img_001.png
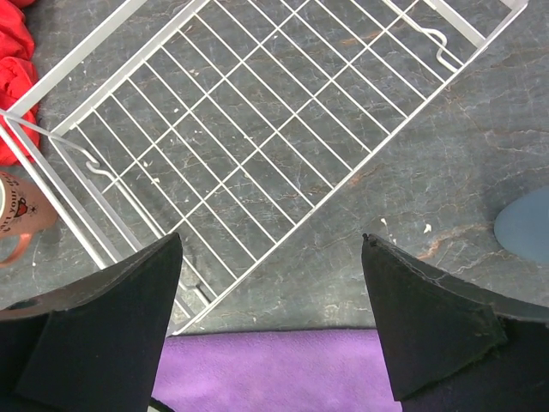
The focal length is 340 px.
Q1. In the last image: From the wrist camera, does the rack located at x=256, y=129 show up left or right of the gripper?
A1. left

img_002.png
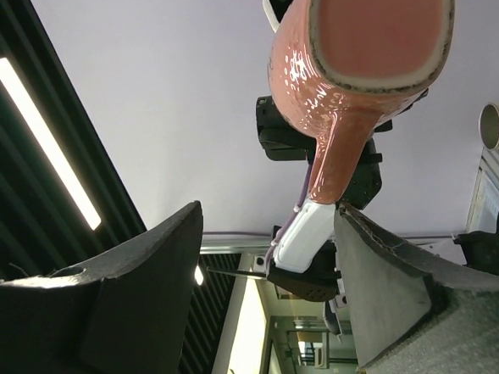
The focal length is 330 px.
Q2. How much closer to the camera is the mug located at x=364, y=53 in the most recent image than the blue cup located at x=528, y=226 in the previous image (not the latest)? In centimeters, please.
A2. 19.4 centimeters

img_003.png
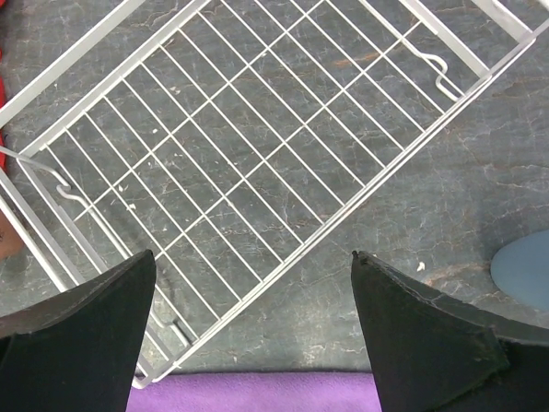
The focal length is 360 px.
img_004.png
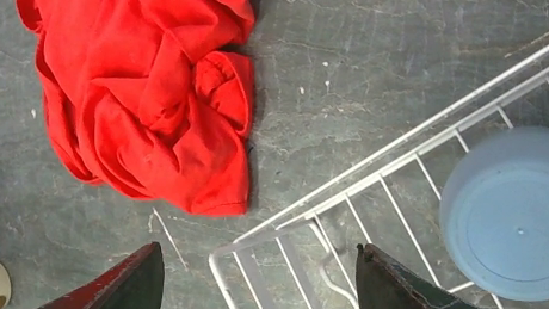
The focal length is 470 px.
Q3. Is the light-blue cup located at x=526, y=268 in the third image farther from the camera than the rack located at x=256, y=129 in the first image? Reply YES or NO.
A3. NO

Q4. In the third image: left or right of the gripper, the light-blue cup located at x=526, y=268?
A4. right

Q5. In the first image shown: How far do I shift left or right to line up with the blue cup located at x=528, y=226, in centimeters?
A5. 22.4 centimeters to the right

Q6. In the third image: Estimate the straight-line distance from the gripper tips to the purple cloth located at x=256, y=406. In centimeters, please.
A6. 26.1 centimeters

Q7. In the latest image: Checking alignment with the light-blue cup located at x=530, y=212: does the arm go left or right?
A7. right

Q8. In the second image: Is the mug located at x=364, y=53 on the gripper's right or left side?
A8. right

